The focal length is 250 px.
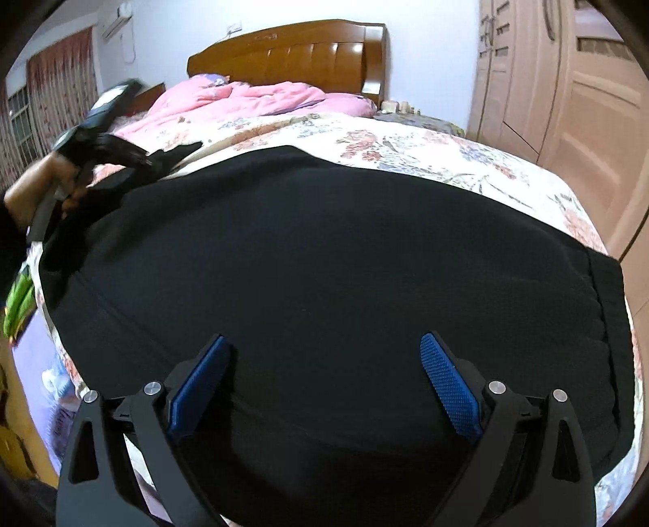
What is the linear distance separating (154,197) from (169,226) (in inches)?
1.75

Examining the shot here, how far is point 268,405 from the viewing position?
0.312 feet

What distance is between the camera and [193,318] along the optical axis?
0.417 ft

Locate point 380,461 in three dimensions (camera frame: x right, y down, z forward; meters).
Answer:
(0.021, 0.077, 0.075)

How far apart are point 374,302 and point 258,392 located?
0.073 m

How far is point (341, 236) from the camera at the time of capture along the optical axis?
16.0 centimetres

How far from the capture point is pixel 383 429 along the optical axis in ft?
0.280

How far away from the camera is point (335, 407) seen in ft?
0.310

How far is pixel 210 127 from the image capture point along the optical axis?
0.476 m

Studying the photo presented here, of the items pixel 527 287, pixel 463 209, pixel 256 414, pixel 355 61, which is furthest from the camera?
pixel 355 61

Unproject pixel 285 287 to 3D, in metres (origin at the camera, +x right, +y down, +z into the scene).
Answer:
(-0.023, 0.010, 0.138)

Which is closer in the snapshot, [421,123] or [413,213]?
[413,213]

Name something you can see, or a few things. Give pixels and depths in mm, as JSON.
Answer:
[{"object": "nightstand", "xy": [418, 118], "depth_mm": 1299}, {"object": "pink quilt", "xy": [243, 101], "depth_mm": 984}, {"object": "floral bedsheet", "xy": [426, 150], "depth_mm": 313}]

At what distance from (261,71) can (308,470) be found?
2.068 meters

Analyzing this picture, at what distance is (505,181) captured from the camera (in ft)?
0.858

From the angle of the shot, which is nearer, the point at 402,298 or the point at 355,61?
the point at 402,298

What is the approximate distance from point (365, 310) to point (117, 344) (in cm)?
15.7

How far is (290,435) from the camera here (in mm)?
85
